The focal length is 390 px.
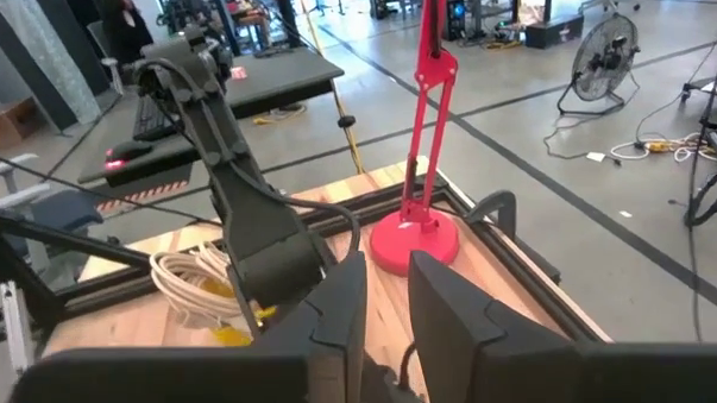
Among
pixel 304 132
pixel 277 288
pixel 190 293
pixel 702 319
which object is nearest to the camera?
pixel 277 288

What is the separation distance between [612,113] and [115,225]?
3398 mm

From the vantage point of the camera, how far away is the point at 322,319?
66mm

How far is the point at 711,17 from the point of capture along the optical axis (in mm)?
3792

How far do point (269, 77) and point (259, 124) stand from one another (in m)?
2.584

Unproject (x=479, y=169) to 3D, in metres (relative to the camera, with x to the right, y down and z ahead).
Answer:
(0.736, -0.195, 2.358)

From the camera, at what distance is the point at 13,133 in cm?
434.2

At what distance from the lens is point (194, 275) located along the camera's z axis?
465mm

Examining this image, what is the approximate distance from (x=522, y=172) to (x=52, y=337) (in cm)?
222.2

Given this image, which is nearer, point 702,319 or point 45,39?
point 702,319

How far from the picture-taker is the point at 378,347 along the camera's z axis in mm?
505

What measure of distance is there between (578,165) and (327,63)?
1710mm

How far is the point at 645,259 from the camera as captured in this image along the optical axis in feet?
5.219

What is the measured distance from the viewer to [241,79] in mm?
1239

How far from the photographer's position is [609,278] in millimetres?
1546

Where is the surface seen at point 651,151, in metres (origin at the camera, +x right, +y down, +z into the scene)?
(1.665, -0.284, 2.204)

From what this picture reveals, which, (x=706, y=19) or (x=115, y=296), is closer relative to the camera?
(x=115, y=296)

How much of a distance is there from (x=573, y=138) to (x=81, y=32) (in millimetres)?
5670

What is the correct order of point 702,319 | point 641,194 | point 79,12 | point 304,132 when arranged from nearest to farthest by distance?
point 702,319 → point 641,194 → point 304,132 → point 79,12

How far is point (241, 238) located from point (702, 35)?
15.477 ft

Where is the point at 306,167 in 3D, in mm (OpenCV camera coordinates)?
(-378, -248, 2778)

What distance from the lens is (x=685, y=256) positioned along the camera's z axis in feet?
5.158

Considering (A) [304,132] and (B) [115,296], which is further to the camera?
(A) [304,132]
